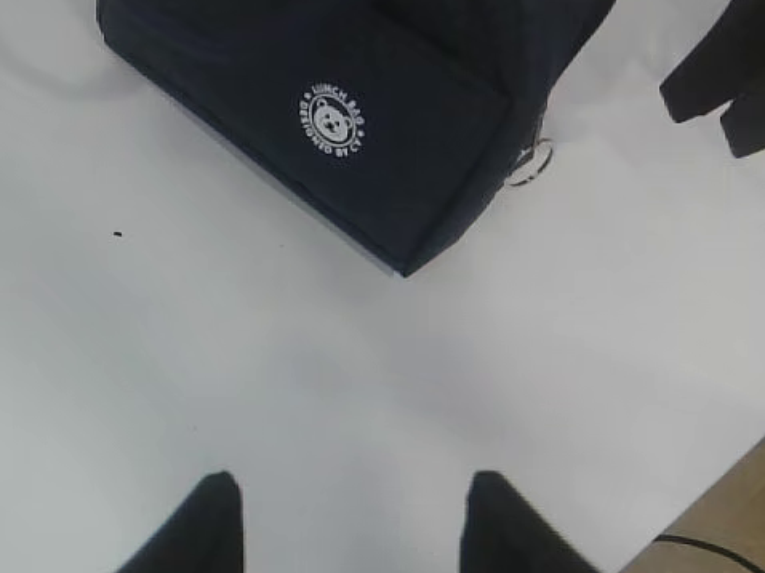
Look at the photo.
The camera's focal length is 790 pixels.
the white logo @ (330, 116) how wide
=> Approx. 3.4 cm
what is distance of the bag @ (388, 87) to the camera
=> Approx. 31.4 cm
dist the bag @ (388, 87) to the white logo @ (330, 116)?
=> Approx. 3.7 cm
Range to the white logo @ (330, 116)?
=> Approx. 34.2 cm
